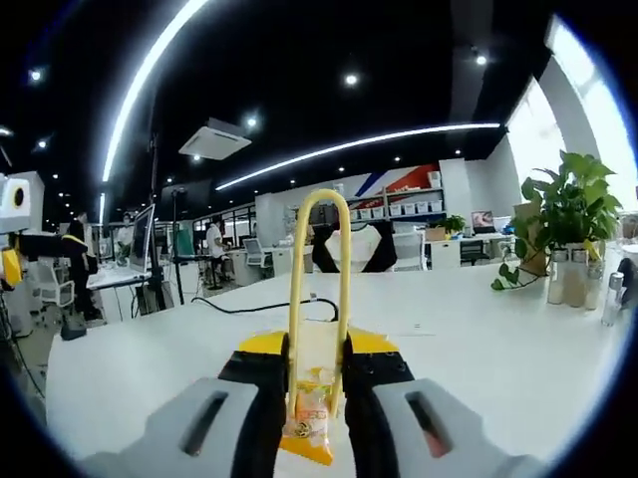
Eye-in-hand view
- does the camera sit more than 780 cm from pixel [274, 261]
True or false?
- False
